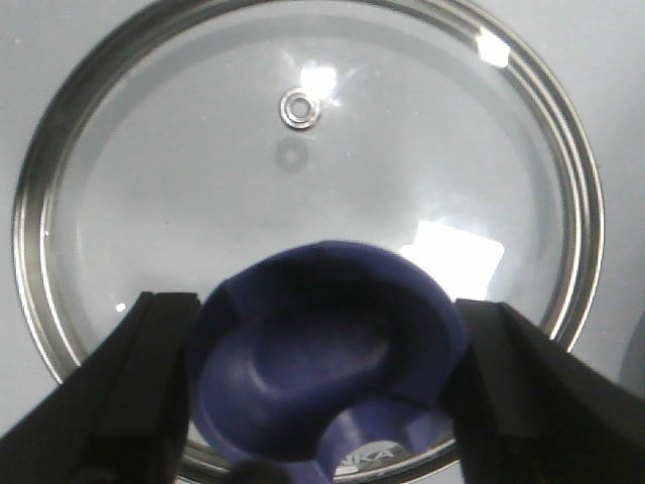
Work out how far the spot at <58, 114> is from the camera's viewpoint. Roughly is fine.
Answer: 14 centimeters
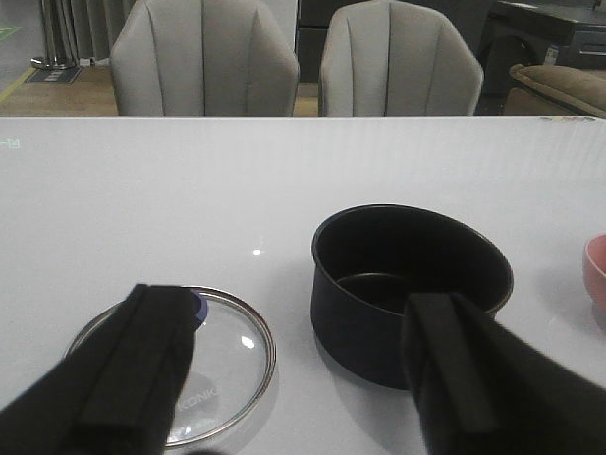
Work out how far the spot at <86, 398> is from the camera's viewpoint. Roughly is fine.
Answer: 8 centimeters
